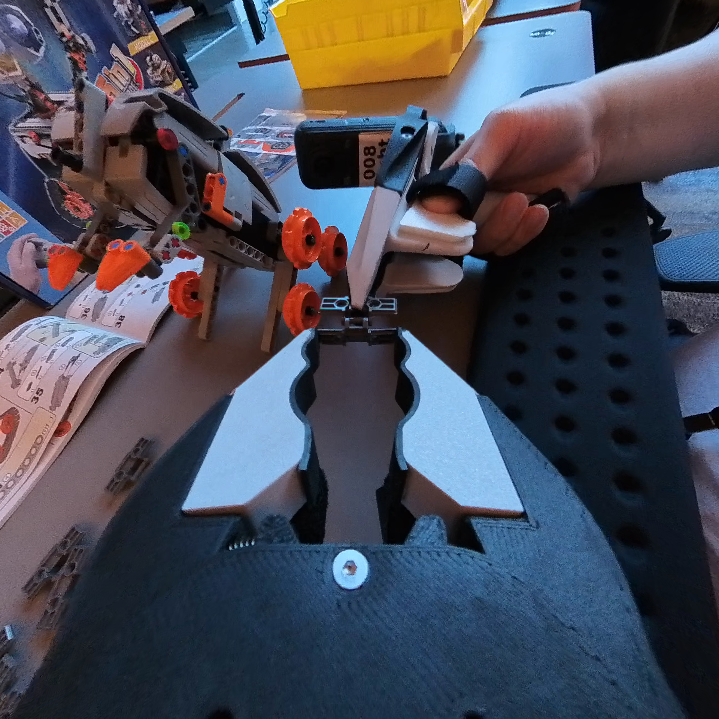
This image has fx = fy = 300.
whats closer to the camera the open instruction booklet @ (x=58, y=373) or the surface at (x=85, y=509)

surface at (x=85, y=509)

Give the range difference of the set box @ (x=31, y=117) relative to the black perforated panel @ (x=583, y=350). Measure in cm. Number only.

11.1

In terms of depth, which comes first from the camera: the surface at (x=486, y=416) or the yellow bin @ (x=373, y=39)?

surface at (x=486, y=416)

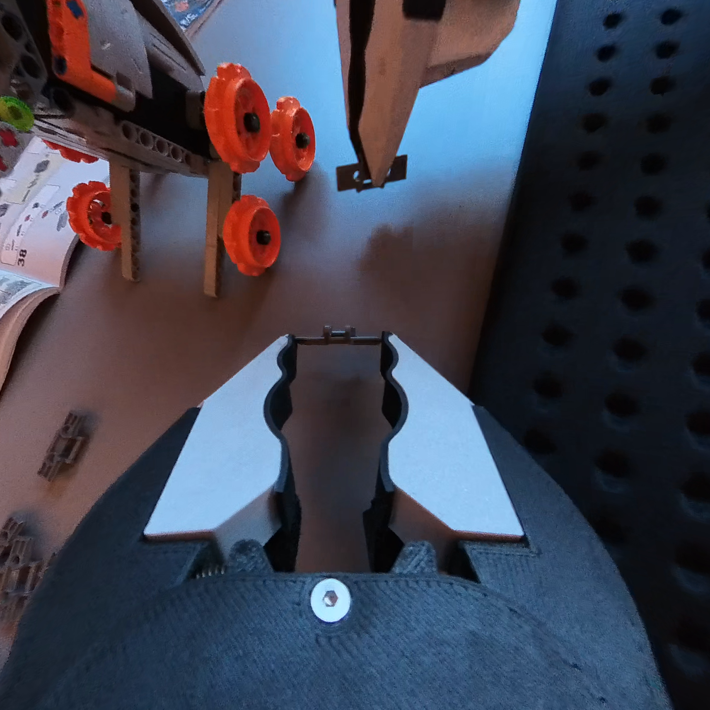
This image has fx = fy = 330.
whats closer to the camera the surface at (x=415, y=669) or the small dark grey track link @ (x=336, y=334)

surface at (x=415, y=669)

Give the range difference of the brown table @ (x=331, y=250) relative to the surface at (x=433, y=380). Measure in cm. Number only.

8.6

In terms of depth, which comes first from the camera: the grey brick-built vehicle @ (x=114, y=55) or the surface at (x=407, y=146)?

grey brick-built vehicle @ (x=114, y=55)

